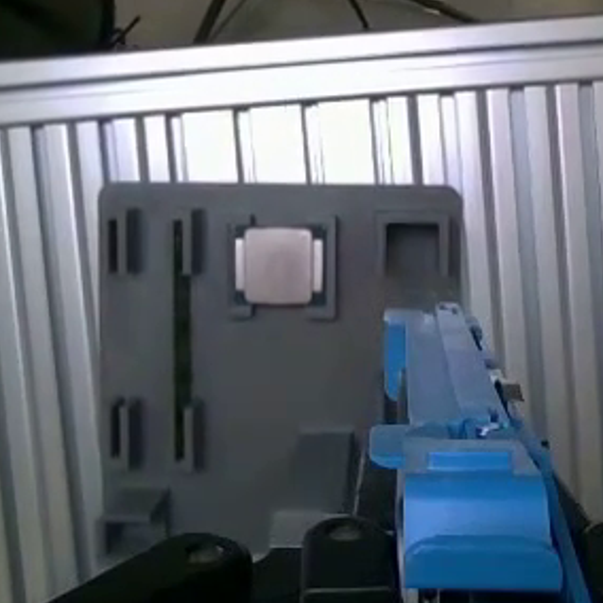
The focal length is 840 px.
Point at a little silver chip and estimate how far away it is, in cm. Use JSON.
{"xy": [279, 266], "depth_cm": 46.8}
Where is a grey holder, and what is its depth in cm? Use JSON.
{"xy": [166, 404], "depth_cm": 47.9}
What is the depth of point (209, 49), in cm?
48.4
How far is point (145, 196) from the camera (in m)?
0.478
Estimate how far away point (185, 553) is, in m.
0.108
